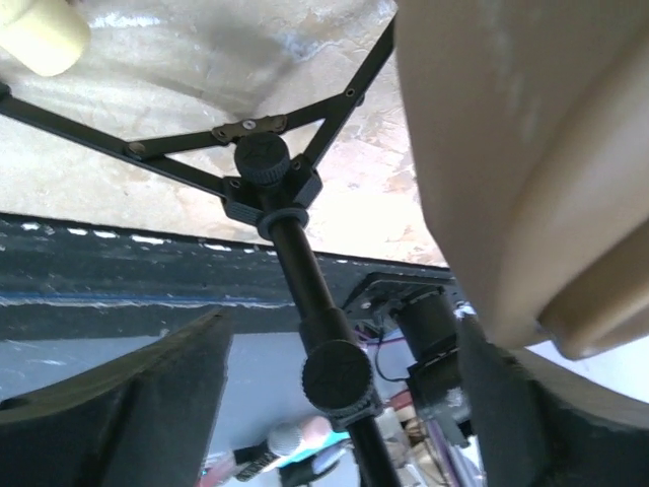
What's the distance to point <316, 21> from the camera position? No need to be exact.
0.20 meters
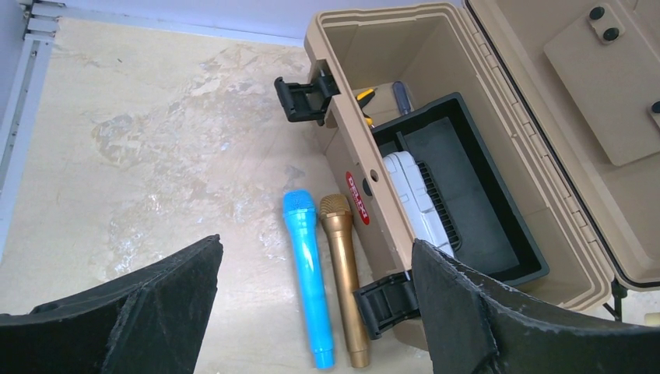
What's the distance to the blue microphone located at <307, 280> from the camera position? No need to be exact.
0.44 meters
